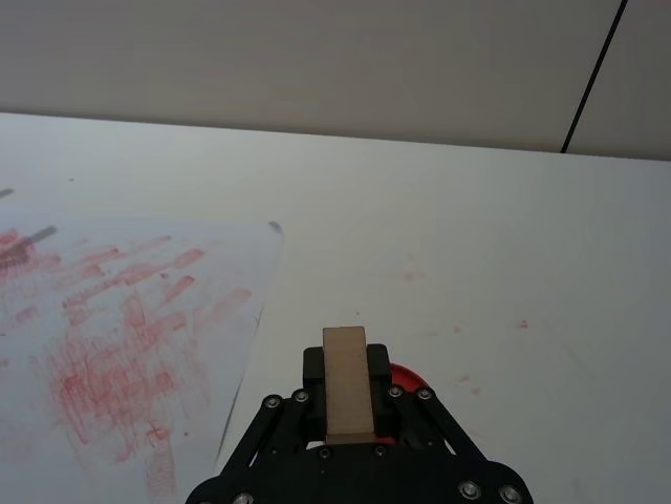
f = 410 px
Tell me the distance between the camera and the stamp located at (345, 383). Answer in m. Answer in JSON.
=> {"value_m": 0.149}
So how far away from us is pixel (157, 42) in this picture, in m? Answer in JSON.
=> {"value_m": 0.394}
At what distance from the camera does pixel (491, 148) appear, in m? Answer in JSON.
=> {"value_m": 0.400}
